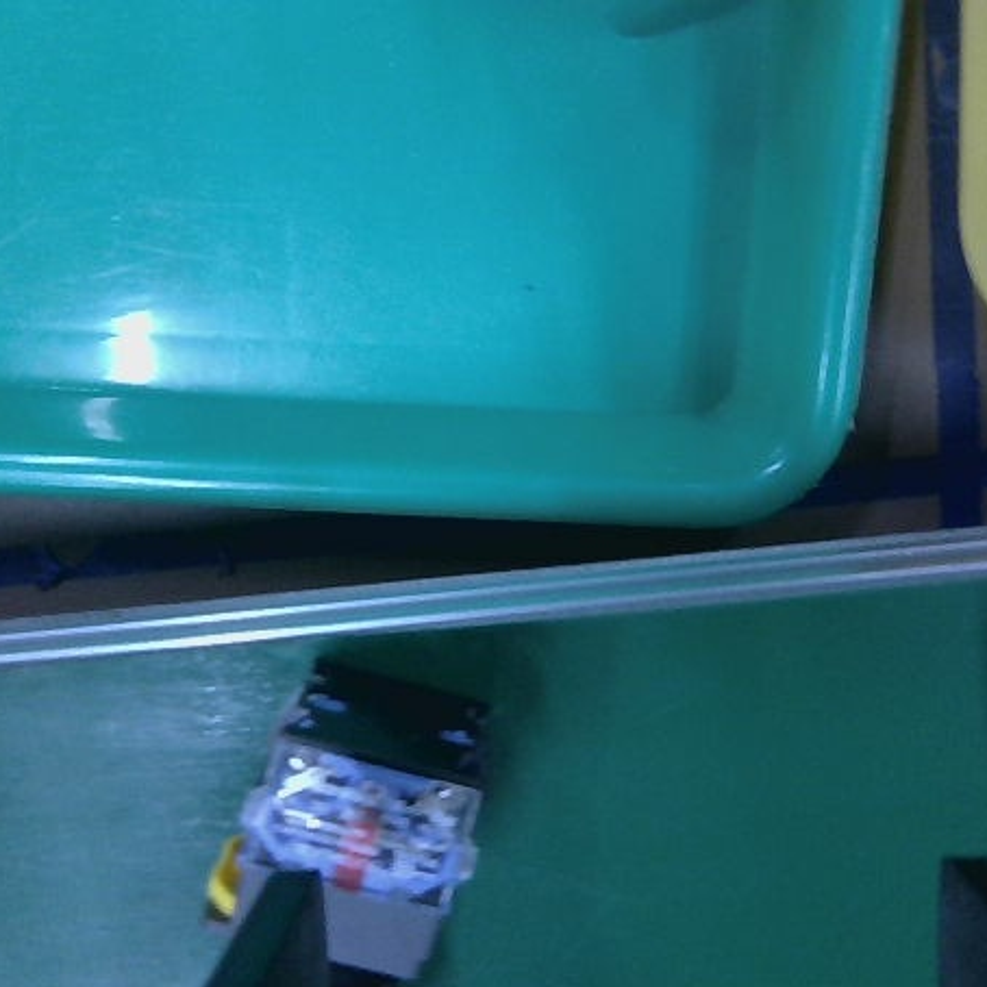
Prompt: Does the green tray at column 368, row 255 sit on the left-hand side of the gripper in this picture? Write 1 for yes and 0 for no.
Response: 1

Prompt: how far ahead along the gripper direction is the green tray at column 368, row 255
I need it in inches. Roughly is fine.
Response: Approximately 3 in

